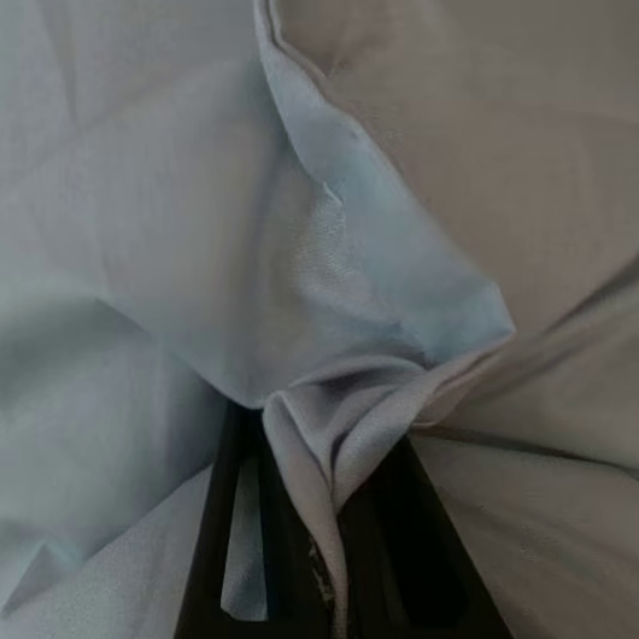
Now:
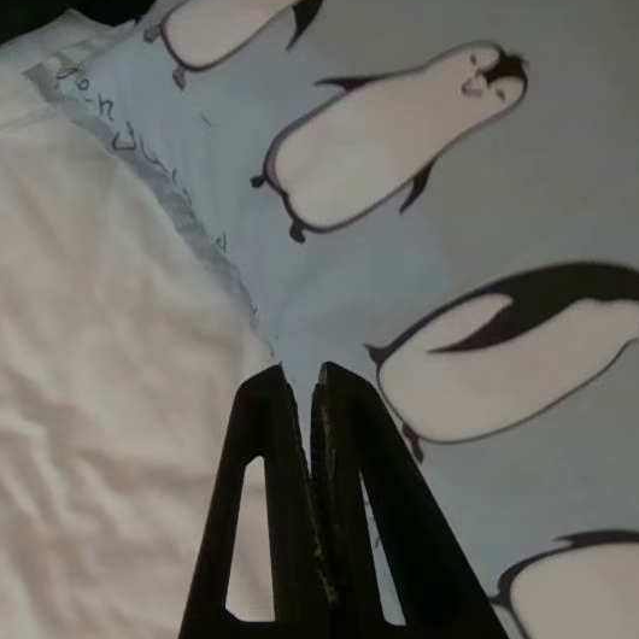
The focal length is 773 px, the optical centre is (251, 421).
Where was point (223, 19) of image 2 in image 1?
out of view
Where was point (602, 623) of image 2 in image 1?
out of view
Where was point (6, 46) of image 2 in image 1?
out of view
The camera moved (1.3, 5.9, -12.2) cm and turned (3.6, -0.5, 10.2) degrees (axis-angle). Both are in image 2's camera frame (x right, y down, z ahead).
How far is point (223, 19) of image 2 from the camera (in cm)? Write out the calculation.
In image 1: out of view, so can't triangulate
Depth ≈ 40.2 cm
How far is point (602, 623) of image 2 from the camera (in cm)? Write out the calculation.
In image 1: out of view, so can't triangulate
Depth ≈ 31.3 cm
